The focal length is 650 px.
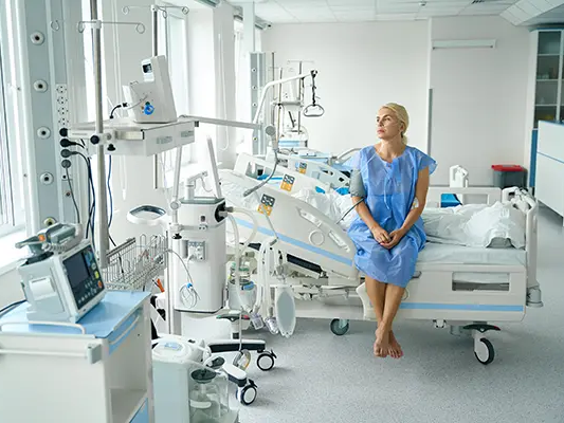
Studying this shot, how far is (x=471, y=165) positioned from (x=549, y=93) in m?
1.43

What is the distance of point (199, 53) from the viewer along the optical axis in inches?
266

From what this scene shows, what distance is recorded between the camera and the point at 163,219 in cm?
278

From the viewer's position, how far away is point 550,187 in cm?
723

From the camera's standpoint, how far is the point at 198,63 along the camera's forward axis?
6793 mm

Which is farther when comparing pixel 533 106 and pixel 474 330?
pixel 533 106

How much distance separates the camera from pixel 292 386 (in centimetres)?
325

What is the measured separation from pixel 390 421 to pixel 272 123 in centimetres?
405

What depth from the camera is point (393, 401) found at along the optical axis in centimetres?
310

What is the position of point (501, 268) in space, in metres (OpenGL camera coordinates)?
(1.13, -0.29, -3.37)

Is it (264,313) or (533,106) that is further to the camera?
(533,106)

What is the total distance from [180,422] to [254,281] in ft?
3.96

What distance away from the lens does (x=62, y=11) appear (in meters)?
2.41

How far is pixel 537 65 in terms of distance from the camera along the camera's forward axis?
8.98 meters

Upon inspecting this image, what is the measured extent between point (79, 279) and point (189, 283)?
115 cm

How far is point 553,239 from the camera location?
633 centimetres

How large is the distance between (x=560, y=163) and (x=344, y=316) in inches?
174

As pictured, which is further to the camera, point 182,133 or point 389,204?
point 389,204

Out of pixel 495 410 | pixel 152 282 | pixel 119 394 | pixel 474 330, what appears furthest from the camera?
pixel 474 330

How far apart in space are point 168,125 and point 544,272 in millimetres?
4026

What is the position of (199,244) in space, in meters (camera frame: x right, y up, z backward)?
(-0.37, -0.15, -2.93)

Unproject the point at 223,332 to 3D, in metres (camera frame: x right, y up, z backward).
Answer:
(-0.36, -0.74, -3.96)

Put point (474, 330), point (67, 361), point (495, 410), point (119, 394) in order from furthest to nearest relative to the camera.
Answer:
1. point (474, 330)
2. point (495, 410)
3. point (119, 394)
4. point (67, 361)
